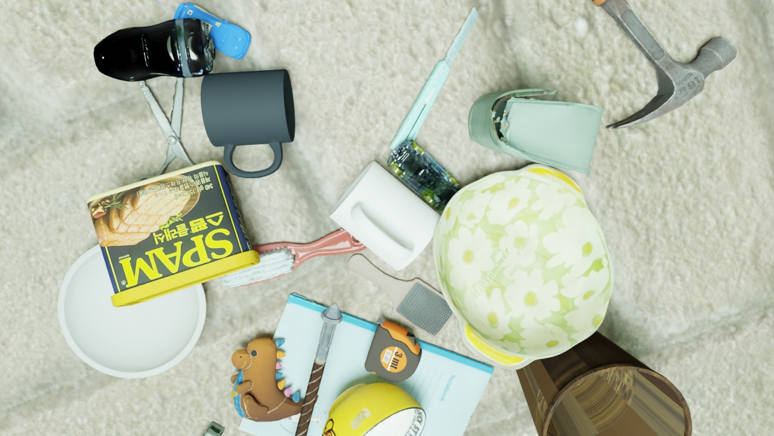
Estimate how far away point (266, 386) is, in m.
0.58
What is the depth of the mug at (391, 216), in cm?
55.6
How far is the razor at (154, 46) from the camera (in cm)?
53.6
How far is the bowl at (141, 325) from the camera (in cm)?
59.9
